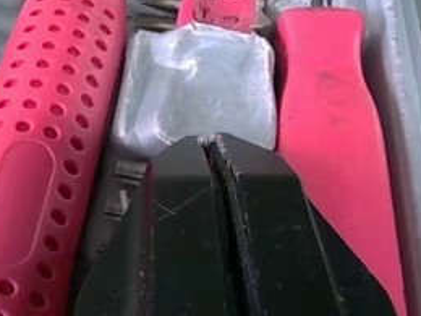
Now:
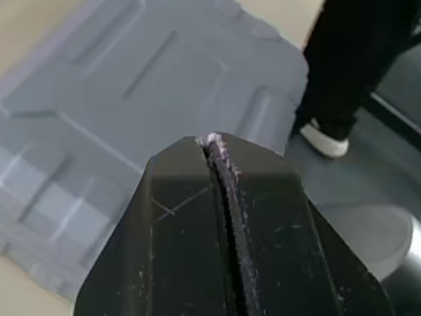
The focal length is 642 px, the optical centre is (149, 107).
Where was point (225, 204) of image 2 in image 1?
on the gripper
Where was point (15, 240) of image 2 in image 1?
out of view
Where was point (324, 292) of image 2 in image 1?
on the gripper
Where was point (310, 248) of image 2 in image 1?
on the gripper
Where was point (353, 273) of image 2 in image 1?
on the gripper
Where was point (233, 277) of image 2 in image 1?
on the gripper
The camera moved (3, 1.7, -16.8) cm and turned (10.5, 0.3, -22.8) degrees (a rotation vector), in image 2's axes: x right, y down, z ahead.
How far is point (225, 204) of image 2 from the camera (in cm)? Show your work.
Same point in image 1: it moves with the camera, so can't triangulate
Depth ≈ 7.2 cm
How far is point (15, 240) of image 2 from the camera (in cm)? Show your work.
Same point in image 1: out of view, so can't triangulate
Depth ≈ 22.7 cm
